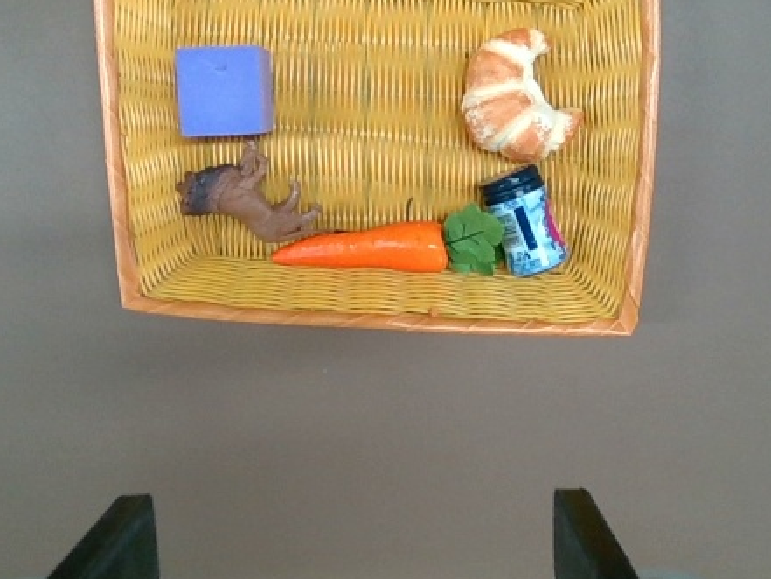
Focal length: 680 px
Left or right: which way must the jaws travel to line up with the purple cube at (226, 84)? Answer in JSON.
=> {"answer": "left"}
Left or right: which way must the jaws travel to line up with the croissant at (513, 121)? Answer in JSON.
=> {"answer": "right"}
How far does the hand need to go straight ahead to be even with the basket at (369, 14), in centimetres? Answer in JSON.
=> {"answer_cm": 39}
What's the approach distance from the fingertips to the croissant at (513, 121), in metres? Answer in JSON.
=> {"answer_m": 0.35}
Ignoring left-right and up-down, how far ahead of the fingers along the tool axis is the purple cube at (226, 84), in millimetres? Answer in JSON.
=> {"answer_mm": 338}
